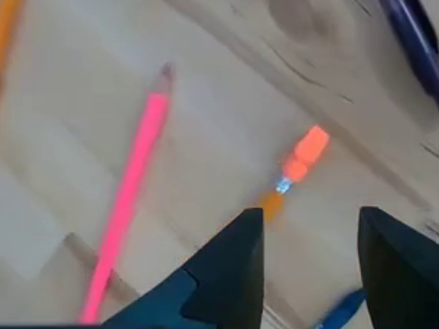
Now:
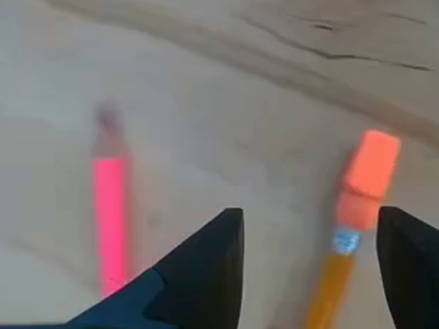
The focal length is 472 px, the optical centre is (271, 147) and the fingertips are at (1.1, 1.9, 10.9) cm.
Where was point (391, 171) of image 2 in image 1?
[320, 153]
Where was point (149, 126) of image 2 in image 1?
[190, 85]
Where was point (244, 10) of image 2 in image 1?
[268, 38]
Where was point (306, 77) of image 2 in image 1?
[289, 86]
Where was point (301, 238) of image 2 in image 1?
[255, 178]
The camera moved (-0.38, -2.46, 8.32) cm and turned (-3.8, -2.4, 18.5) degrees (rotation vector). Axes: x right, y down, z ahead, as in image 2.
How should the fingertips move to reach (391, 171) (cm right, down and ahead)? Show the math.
In image 1: (320, 153)
Lens distortion: small
Without the rotation = (320, 153) rotated by (3.8, 2.4, -18.5) degrees = (334, 103)
Disparity in y = 103 − 171 = -68 px
Pixels from centre = 103 − 147 = -44 px
Depth = (focal length × move down − pixels from centre × move ahead) ÷ disparity = (472 × (-2.46) − (-44) × 8.32) ÷ (-68) = (-1161.12 − (-366.08)) ÷ (-68) = -795.04 ÷ (-68) = 11.7 cm
Right of the camera = (x − centre x) × depth ÷ focal length = (391 − 271) × 11.7 ÷ 472 = 3.0 cm
Down from the camera = (y − centre y) × depth ÷ focal length = (171 − 147) × 11.7 ÷ 472 = 0.6 cm
Offset = (right, down, depth) − fingertips = (3.0, 0.6, 11.7) − (1.1, 1.9, 10.9) = (1.9, -1.3, 0.8) cm
Between the fingers? maybe
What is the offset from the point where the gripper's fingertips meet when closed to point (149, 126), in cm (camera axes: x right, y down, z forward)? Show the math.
In image 1: (190, 85)
Lens distortion: small
Without the rotation = (190, 85) rotated by (3.8, 2.4, -18.5) degrees = (189, 80)
Disparity in y = 80 − 126 = -46 px
Pixels from centre = 80 − 147 = -67 px
Depth = (focal length × move down − pixels from centre × move ahead) ÷ disparity = (472 × (-2.46) − (-67) × 8.32) ÷ (-46) = (-1161.12 − (-557.44)) ÷ (-46) = -603.68 ÷ (-46) = 13.1 cm
Right of the camera = (x − centre x) × depth ÷ focal length = (149 − 271) × 13.1 ÷ 472 = -3.4 cm
Down from the camera = (y − centre y) × depth ÷ focal length = (126 − 147) × 13.1 ÷ 472 = -0.6 cm
Offset = (right, down, depth) − fingertips = (-3.4, -0.6, 13.1) − (1.1, 1.9, 10.9) = (-4.5, -2.5, 2.2) cm
Between the fingers? no
